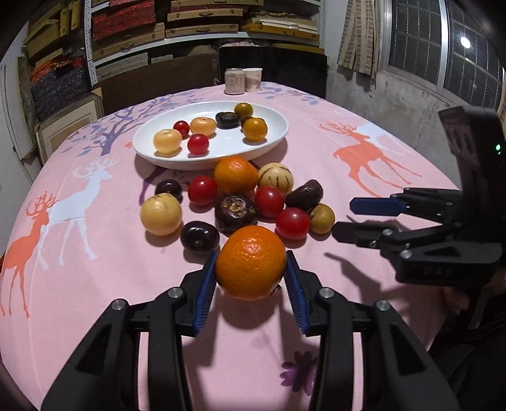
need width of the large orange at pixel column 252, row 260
Looks like 3.6 cm.

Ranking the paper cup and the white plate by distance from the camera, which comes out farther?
The paper cup is more distant.

